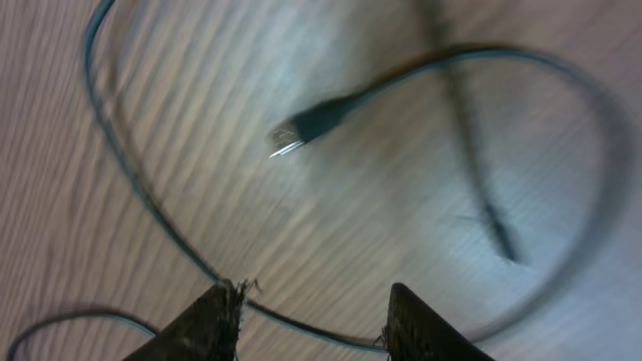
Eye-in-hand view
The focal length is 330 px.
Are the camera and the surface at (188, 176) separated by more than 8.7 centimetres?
Yes.
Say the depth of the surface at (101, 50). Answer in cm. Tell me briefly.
Roughly 16 centimetres from the viewpoint.
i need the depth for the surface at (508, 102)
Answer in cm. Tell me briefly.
Its depth is about 15 centimetres.
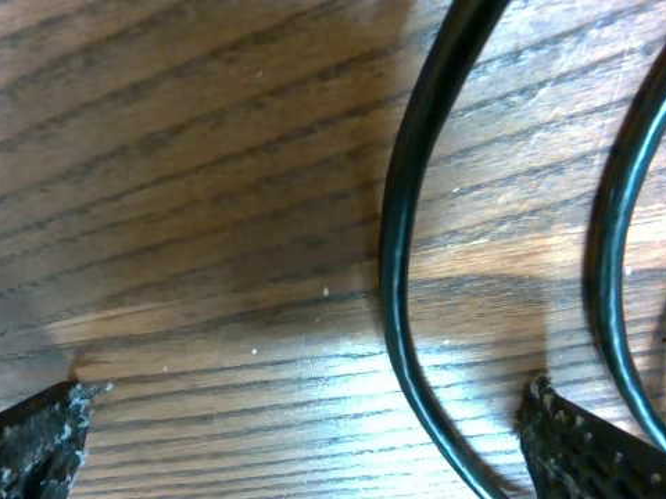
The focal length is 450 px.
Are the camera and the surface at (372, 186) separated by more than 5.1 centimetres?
Yes.
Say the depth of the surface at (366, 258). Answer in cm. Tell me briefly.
Roughly 8 centimetres from the viewpoint.
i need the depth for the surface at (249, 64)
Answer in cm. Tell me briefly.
Its depth is about 7 centimetres.
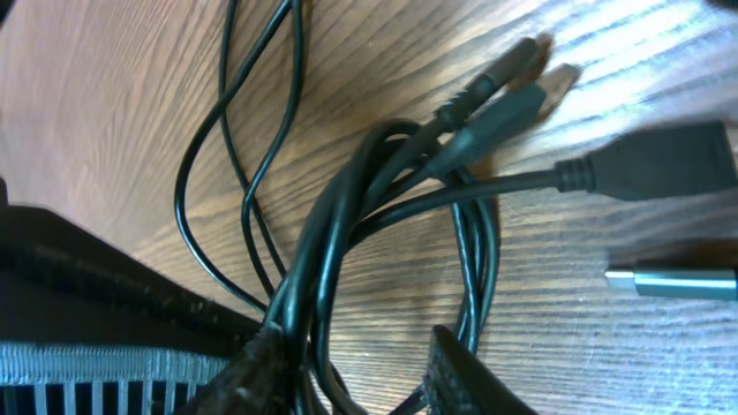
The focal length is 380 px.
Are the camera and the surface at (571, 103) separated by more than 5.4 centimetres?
Yes.
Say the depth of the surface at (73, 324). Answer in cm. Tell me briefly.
Roughly 8 centimetres from the viewpoint.
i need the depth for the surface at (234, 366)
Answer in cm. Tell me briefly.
Its depth is about 7 centimetres.
